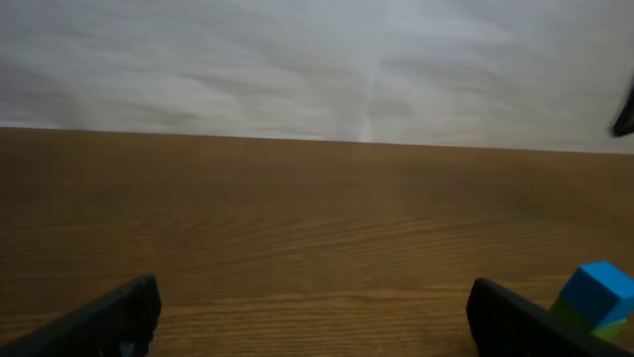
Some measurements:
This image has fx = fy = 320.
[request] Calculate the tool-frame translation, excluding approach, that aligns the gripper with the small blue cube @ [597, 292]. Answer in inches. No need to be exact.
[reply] It's 9 in to the right and 5 in down.
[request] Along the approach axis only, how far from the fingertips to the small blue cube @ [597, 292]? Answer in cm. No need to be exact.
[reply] Close to 14 cm.
